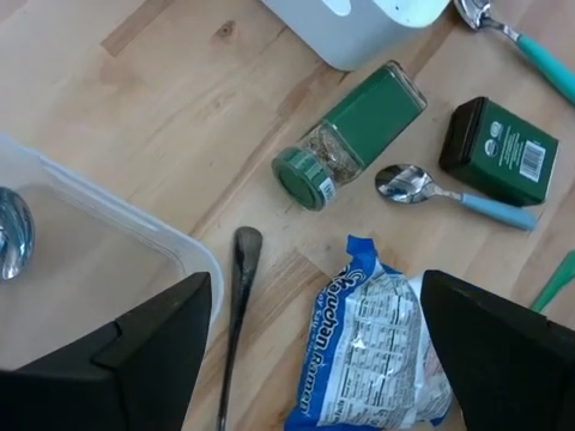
### What's the distance to pixel column 250, row 354 from the camera position?
25.5cm

### Tell me how far into the scene pixel column 92, row 296 sits, measured from the camera.
22.8cm

### In the actual world, pixel column 362, row 184 is how far from pixel column 339, row 73?
8.5cm

### distance camera pixel column 339, row 73
29.1cm

### Is pixel column 462, row 375 nearer to the camera than pixel column 103, row 263, or the other way round?
pixel column 462, row 375

### Measure the straight-line distance from pixel column 103, row 263 to pixel column 250, row 354.
11.0cm

### which is nearer, pixel column 225, row 395 or pixel column 362, row 184
pixel column 225, row 395

